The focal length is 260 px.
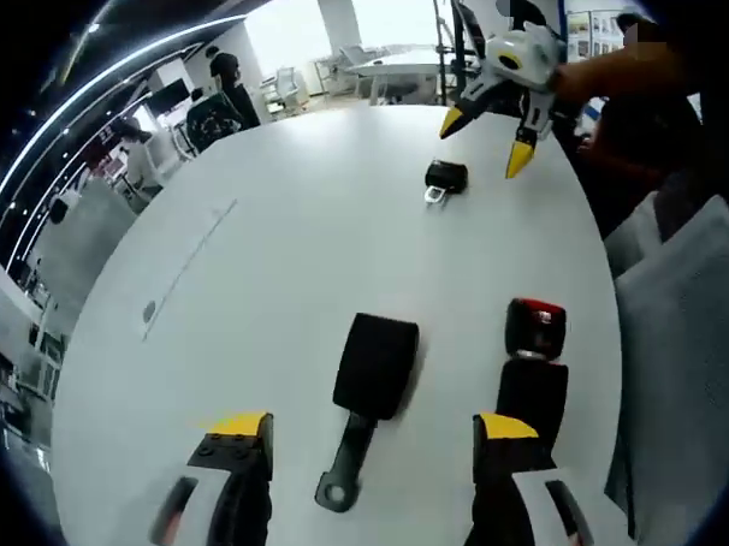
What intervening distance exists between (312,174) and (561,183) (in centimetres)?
42.2

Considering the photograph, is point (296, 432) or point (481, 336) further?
point (481, 336)

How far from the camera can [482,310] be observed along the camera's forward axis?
0.702ft

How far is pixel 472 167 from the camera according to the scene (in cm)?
35.1

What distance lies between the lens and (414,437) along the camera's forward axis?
0.163 m

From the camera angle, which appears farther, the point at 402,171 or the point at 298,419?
the point at 402,171

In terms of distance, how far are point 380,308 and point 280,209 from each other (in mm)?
234

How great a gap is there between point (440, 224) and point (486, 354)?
0.160 meters

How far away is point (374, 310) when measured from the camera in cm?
23.6

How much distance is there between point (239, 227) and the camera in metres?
0.367

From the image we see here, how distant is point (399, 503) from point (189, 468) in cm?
16.2

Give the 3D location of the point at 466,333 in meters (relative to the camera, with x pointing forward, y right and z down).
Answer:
(0.205, 0.089, 0.052)

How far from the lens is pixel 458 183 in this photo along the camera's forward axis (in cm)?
30.7

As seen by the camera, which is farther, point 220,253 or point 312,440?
point 220,253

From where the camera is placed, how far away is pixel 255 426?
0.263ft

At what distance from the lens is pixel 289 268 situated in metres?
0.290

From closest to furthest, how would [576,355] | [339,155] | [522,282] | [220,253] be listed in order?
[576,355] → [522,282] → [220,253] → [339,155]

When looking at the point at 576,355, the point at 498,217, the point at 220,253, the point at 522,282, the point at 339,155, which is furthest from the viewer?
the point at 339,155

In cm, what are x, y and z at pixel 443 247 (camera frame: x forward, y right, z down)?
(26.6, 8.5, -2.9)

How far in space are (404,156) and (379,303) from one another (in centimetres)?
28.1

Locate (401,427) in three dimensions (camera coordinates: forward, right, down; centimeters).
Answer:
(16.9, 2.8, 11.9)

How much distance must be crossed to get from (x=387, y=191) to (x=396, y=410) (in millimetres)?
276

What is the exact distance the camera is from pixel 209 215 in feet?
1.384
